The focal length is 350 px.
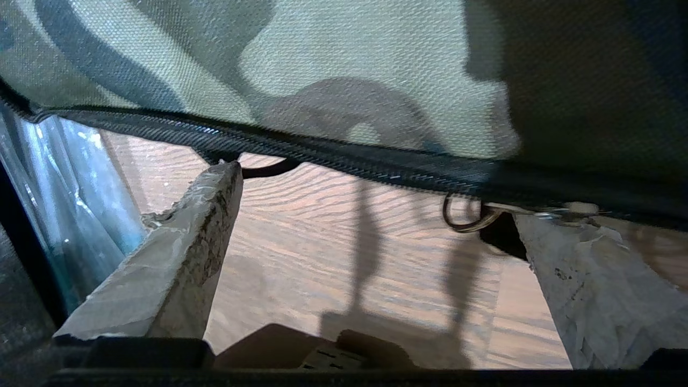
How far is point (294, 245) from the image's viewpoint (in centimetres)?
36.9

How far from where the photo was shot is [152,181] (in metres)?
0.431

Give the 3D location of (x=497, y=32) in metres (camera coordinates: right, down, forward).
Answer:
(0.033, -0.035, 0.074)

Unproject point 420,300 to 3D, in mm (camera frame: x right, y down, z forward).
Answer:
(70, 98, 328)

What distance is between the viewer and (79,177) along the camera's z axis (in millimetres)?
438

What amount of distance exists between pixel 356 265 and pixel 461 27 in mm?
287

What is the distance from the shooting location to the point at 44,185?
0.440 metres

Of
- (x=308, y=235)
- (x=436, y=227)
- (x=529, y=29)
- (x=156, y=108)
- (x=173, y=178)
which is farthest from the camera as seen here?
(x=173, y=178)

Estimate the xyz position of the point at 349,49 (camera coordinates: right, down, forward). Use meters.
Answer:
(0.001, -0.037, 0.087)

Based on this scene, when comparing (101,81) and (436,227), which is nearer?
(101,81)

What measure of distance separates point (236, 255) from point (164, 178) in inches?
5.09

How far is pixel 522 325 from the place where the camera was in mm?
293

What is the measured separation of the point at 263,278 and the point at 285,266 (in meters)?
0.045

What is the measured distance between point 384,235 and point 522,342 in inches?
5.92

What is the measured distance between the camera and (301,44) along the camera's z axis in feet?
0.299

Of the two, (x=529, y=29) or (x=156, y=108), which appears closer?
(x=529, y=29)

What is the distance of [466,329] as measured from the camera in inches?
12.55

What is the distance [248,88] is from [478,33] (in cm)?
6.4

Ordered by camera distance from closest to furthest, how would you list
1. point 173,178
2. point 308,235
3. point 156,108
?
point 156,108
point 308,235
point 173,178

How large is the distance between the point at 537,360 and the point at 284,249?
261 mm

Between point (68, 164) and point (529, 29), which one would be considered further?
point (68, 164)

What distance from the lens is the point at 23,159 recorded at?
433 millimetres

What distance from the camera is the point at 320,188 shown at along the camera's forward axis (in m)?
0.325
